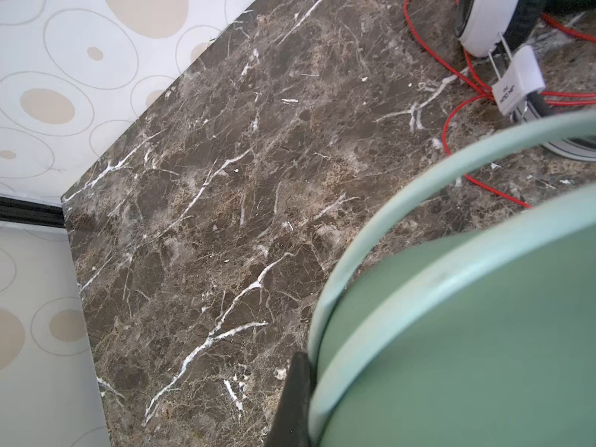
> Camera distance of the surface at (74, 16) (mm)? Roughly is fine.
Maybe 347 millimetres.
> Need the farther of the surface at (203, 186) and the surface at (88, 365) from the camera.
The more distant is the surface at (88, 365).
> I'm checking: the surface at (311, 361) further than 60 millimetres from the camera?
yes
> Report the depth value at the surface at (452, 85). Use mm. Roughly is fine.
Looks like 268 millimetres.
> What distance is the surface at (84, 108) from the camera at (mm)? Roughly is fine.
Maybe 435 millimetres.
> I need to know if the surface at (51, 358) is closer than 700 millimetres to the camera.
yes
